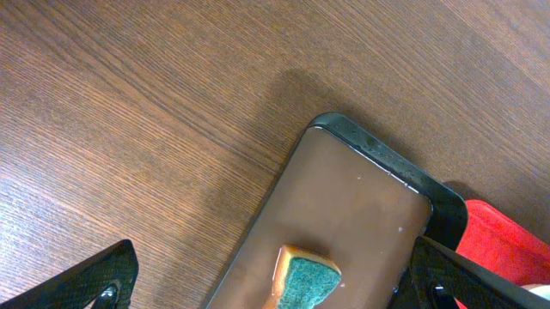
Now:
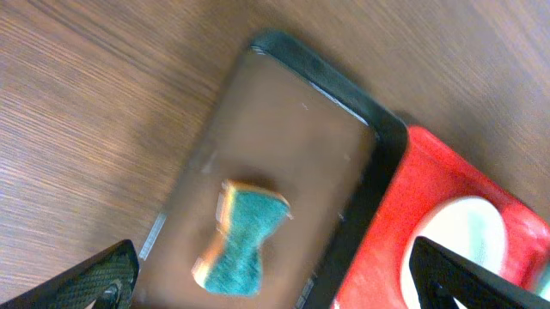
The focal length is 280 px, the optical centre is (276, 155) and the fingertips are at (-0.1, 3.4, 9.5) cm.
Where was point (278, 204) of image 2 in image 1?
[331, 273]
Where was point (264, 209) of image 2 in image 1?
[317, 277]
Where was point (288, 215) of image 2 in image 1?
[340, 285]
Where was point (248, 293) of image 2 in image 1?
out of view
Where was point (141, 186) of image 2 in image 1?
[206, 246]
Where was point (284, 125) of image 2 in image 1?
[339, 195]
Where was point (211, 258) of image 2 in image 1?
out of view
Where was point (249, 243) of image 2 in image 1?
out of view
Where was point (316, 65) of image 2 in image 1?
[371, 142]
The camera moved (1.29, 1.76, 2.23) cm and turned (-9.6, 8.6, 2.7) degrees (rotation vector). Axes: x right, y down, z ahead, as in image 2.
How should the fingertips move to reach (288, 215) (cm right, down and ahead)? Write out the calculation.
Match in image 1: (340, 285)
Lens distortion: small
With the camera's turn undone = (340, 285) rotated by (9.6, -8.6, -2.7) degrees = (299, 227)
Parallax in y = 227 − 215 = 12 px
Pixels from centre = 227 − 155 = 72 px
Depth = (focal length × move down − pixels from centre × move ahead) ÷ parallax = (280 × 1.76 − 72 × 2.23) ÷ 12 = (492.8 − 160.56) ÷ 12 = 332.24 ÷ 12 = 27.7 cm
Right of the camera = (x − centre x) × depth ÷ focal length = (288 − 276) × 27.7 ÷ 280 = 1.2 cm
Down from the camera = (y − centre y) × depth ÷ focal length = (215 − 155) × 27.7 ÷ 280 = 5.9 cm
From the fingertips = (right, down, depth) − fingertips = (1.2, 5.9, 27.7) − (-0.1, 3.4, 9.5) = (1.3, 2.5, 18.2) cm
Between the fingers? no
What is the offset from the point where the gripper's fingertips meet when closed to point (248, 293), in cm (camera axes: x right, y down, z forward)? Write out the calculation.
Match in image 1: out of view, so can't triangulate
Depth ≈ 23.9 cm
Right of the camera ≈ -2.3 cm
Down from the camera ≈ 11.9 cm
From the fingertips = (right, down, depth) − fingertips = (-2.3, 11.9, 23.9) − (-0.1, 3.4, 9.5) = (-2.2, 8.5, 14.4) cm
Between the fingers? no
